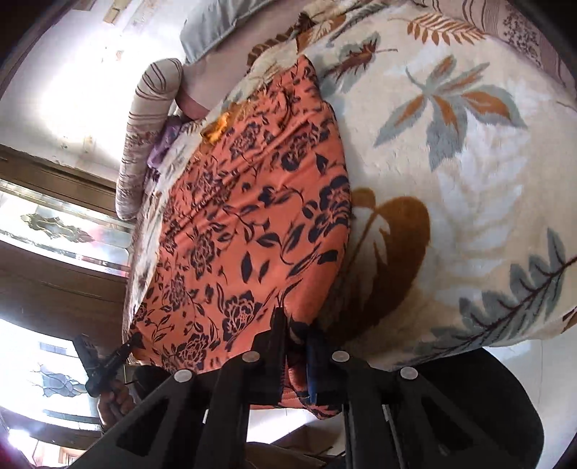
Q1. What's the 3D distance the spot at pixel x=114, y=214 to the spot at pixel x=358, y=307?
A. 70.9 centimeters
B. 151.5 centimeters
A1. B

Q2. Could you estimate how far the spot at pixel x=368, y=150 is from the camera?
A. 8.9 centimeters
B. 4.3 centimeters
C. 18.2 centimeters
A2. C

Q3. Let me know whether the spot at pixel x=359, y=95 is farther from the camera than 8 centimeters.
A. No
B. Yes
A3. B

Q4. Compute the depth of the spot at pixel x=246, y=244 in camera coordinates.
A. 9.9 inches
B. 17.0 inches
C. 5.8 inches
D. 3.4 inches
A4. A

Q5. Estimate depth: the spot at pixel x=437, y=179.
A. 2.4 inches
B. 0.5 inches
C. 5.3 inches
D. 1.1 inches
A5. C

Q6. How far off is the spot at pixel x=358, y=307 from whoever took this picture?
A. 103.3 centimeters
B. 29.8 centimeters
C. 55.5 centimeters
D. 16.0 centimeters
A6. D

